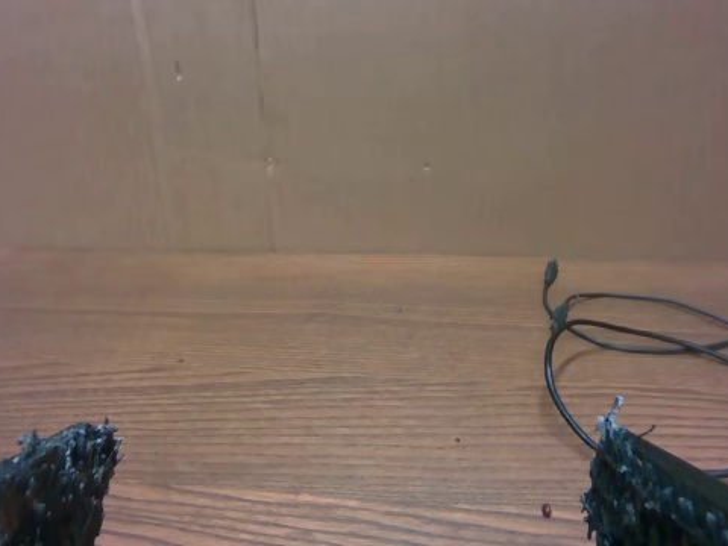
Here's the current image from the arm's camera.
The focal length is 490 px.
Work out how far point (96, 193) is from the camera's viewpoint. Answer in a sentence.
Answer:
Point (96, 193) appears at a camera distance of 64.5 cm.
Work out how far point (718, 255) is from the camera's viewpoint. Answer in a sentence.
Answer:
Point (718, 255) appears at a camera distance of 59.6 cm.
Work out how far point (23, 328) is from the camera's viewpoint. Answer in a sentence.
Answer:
Point (23, 328) appears at a camera distance of 49.3 cm.
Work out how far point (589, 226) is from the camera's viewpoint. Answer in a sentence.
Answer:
Point (589, 226) appears at a camera distance of 59.7 cm.
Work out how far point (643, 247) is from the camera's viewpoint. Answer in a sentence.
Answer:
Point (643, 247) appears at a camera distance of 60.1 cm.
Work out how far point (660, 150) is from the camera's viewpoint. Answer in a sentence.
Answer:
Point (660, 150) appears at a camera distance of 55.3 cm.
